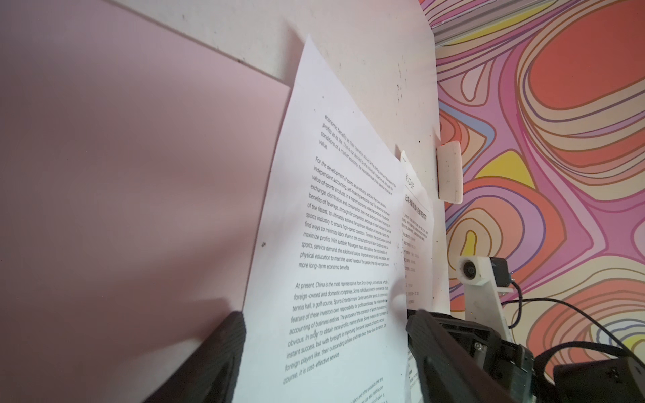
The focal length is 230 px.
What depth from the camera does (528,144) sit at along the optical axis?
507 millimetres

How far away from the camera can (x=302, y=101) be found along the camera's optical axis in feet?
0.447

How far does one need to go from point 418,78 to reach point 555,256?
1.600 ft

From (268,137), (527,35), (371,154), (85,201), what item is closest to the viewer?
(85,201)

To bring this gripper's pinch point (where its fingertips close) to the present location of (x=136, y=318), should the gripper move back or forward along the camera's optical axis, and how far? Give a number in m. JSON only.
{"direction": "back", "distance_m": 0.024}

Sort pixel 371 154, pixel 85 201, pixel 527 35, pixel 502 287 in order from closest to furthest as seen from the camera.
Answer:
pixel 85 201 → pixel 371 154 → pixel 502 287 → pixel 527 35

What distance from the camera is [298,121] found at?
0.132m

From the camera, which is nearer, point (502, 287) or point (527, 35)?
point (502, 287)

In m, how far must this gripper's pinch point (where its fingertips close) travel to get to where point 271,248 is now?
0.043

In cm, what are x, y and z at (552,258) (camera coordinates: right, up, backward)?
(51.2, -12.7, -50.5)

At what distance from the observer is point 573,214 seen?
0.477m

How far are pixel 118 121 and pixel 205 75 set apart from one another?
36 mm

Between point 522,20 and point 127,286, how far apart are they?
755 millimetres

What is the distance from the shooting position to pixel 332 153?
0.160 metres

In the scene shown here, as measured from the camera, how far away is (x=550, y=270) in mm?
509

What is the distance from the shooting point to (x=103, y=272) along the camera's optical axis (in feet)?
0.213

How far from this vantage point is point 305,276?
0.432 ft

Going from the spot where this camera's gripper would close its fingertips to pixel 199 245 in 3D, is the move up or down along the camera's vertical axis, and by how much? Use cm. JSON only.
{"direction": "up", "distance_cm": 3.4}

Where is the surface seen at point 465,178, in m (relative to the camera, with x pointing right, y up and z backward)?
(0.368, 0.048, -0.588)

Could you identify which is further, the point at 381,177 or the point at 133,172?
the point at 381,177

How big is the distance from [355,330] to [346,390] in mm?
37

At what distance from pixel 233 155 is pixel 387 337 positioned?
22.3 centimetres

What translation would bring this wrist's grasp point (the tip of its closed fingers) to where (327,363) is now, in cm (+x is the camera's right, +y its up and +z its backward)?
(0.3, -4.9, -5.2)

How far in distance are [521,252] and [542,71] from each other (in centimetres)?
37.9

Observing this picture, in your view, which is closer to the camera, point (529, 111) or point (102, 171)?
point (102, 171)

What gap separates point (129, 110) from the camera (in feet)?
0.231

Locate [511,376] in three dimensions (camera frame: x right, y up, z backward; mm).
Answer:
(168, -151, -203)
